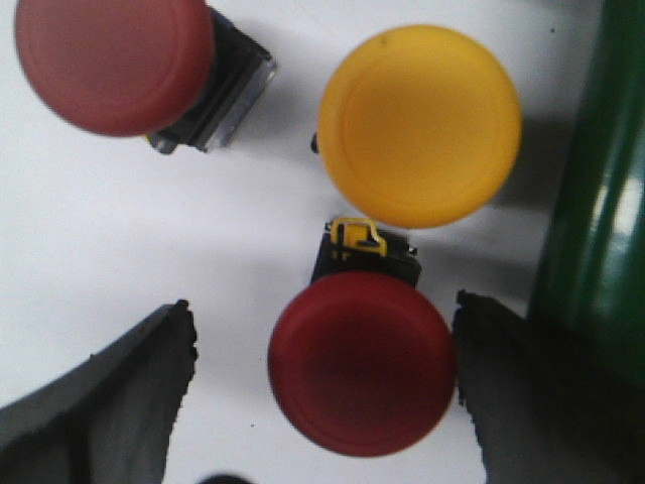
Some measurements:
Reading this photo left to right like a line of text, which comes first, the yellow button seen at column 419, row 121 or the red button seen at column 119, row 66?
the red button

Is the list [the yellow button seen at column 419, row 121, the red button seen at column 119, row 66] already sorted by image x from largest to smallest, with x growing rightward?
yes

